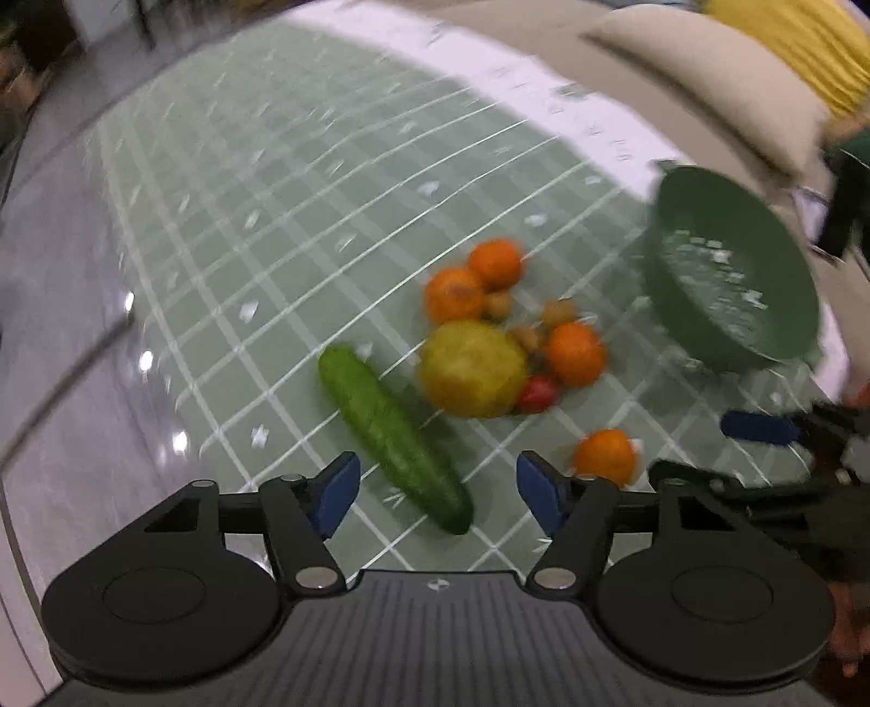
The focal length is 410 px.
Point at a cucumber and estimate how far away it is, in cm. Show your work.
Pixel: (370, 408)
Endpoints: (322, 352), (466, 531)
Span in pixels = sqrt((466 - 322)**2 + (531 - 352)**2) = 230 px
Physical span ~ 14.9 cm
Distance = focal length * physical span / span in pixels = 410 * 14.9 / 230 = 26.6 cm
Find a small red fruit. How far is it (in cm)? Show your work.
Pixel: (539, 394)
Endpoints: (531, 414), (548, 375)
Span in pixels = sqrt((548 - 531)**2 + (414 - 375)**2) = 43 px
Physical span ~ 2.9 cm
Distance = focal length * physical span / span in pixels = 410 * 2.9 / 43 = 27.7 cm
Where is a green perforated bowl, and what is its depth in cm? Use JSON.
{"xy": [726, 273], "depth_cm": 33.6}
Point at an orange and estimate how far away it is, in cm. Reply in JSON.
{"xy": [575, 349], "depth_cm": 26.0}
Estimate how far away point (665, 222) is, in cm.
32.7
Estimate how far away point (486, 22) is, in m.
0.545
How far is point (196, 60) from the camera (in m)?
0.521
